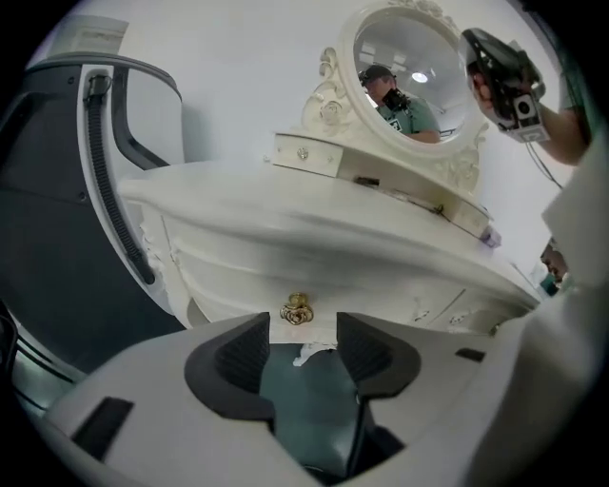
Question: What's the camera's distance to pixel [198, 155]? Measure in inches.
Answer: Approximately 18.8 inches

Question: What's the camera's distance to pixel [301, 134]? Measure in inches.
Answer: Approximately 11.3 inches

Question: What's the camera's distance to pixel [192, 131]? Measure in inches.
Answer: Approximately 16.7 inches

